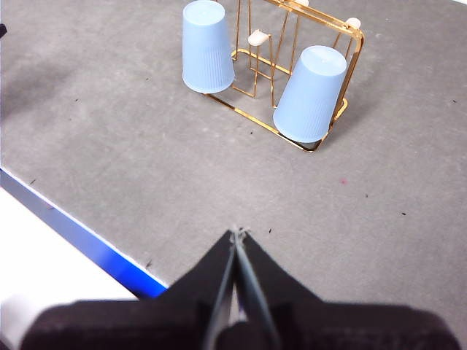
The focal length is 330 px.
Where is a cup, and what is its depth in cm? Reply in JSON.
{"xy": [208, 65], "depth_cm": 46.2}
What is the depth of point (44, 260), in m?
0.415
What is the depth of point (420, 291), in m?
0.403
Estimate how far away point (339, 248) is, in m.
0.428
